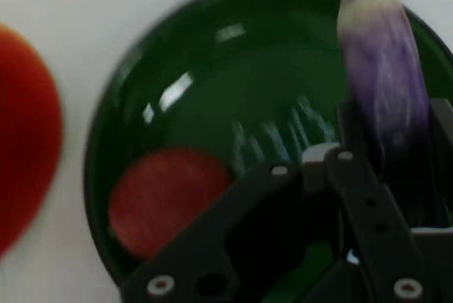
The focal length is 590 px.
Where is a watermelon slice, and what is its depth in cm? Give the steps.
Pixel: (21, 101)
Edges: (22, 37), (22, 232)
Apparent span = 232 - 37 = 195 px
Physical span ≈ 11.0 cm
Depth = focal length * physical span / apparent span = 590 * 11.0 / 195 = 33.3 cm
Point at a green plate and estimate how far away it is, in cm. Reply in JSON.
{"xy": [235, 78], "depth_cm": 35.8}
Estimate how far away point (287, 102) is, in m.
0.349
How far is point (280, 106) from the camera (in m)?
0.349
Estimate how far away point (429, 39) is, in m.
0.338
